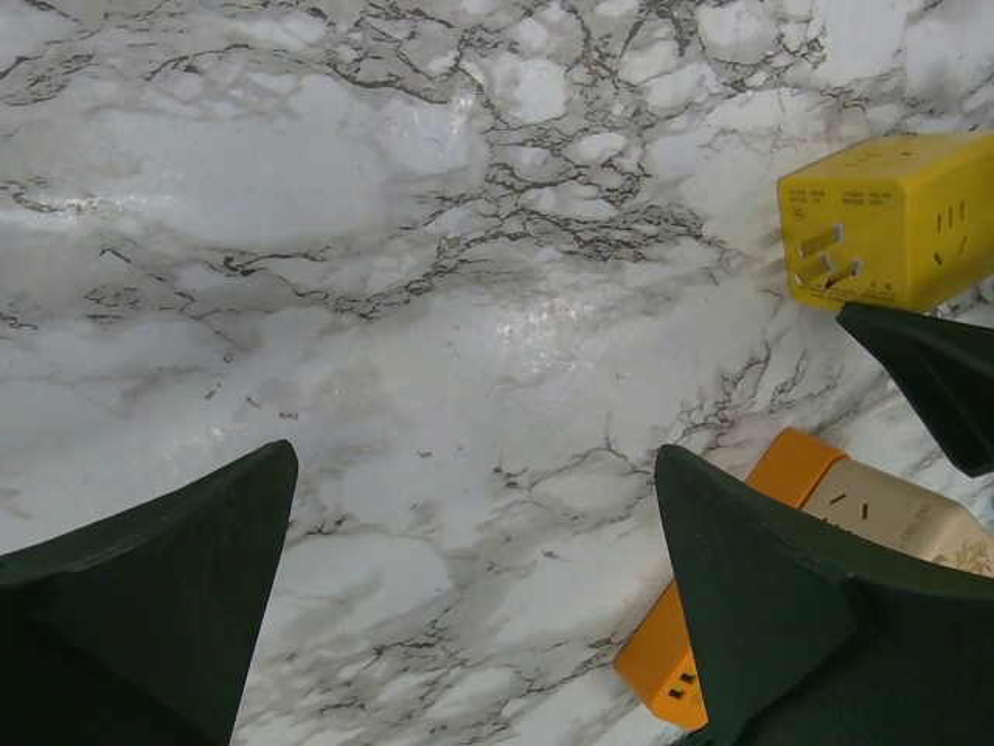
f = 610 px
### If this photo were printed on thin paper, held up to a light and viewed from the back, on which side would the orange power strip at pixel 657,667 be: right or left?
Left.

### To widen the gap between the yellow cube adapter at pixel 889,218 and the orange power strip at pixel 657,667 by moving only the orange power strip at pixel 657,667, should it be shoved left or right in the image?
Left.

